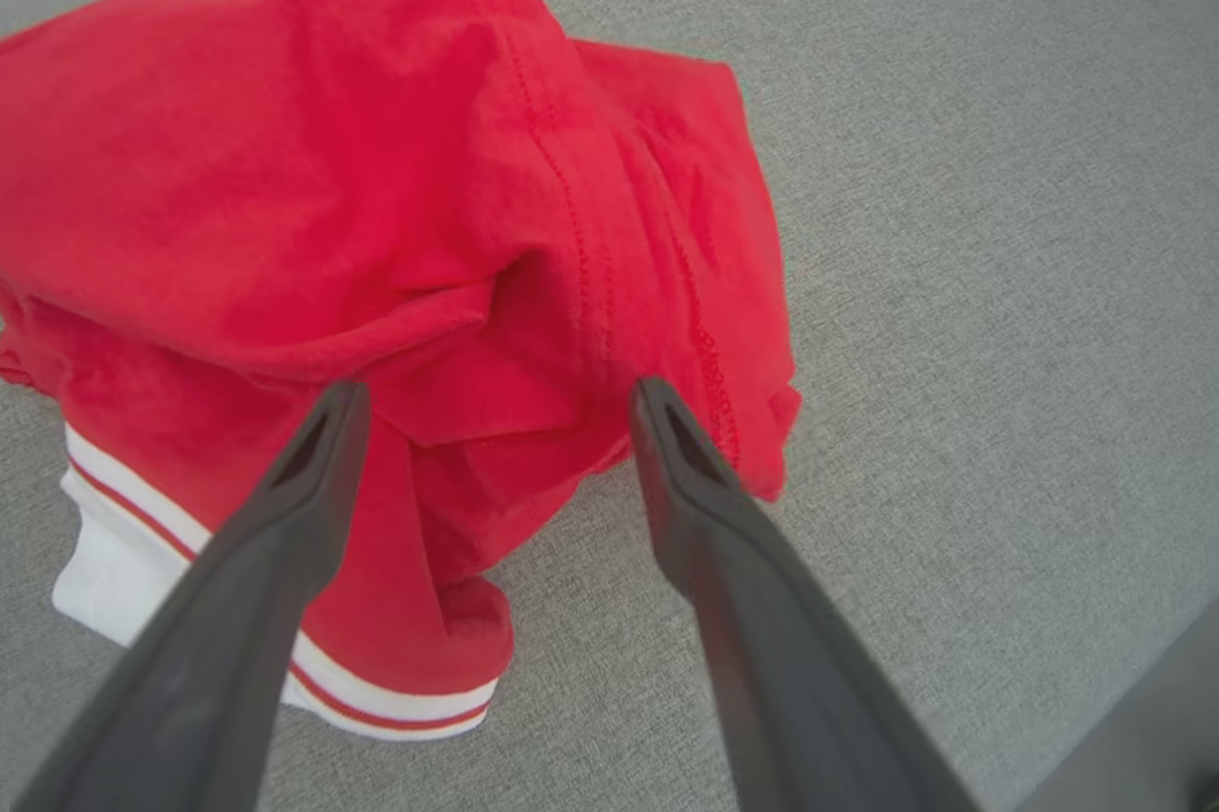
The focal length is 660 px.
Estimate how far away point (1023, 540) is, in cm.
21.6
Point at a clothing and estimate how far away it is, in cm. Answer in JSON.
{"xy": [336, 155], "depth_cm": 12.3}
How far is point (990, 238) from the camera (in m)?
0.27
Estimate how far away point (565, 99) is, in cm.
12.5
